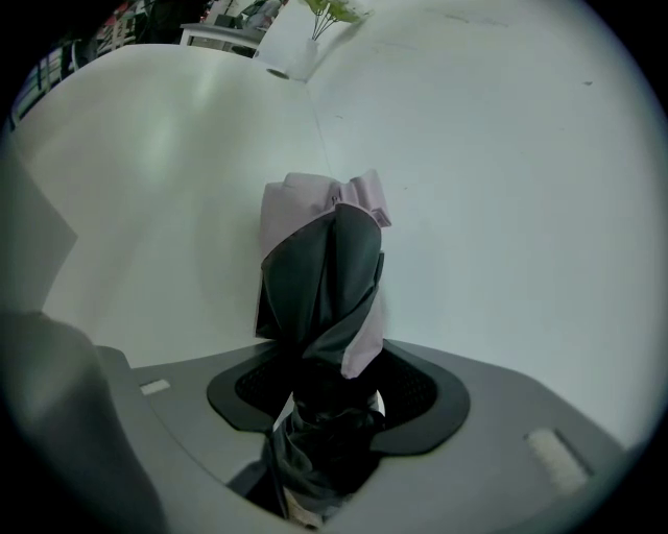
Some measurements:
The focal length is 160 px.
<question>What's the range from the camera to the umbrella located at [325, 260]? Tell me briefly.</question>
<answer>Estimated at 8.3 cm.</answer>
<question>Can you tell me which is farther away, point [362, 288] or point [267, 159]? Answer in a sentence.</question>
<answer>I think point [267, 159].</answer>
<question>I need to know which is nearer the camera, point [457, 265] or point [355, 247]. Answer in a sentence.</question>
<answer>It looks like point [355, 247] is nearer.</answer>
